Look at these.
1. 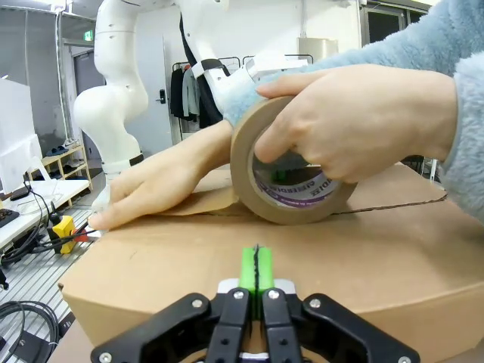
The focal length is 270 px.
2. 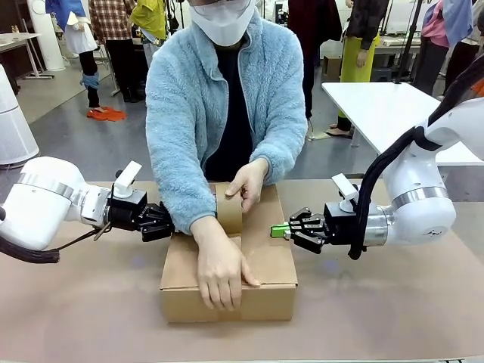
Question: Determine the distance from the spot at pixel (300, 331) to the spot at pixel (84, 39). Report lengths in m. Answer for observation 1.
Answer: 4.582 meters.

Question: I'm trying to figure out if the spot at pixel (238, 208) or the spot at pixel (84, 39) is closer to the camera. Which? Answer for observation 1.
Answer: The spot at pixel (238, 208).

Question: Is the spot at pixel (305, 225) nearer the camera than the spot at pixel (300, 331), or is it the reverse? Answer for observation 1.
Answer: The spot at pixel (300, 331).

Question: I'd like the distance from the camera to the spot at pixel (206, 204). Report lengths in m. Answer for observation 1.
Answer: 0.249 meters.

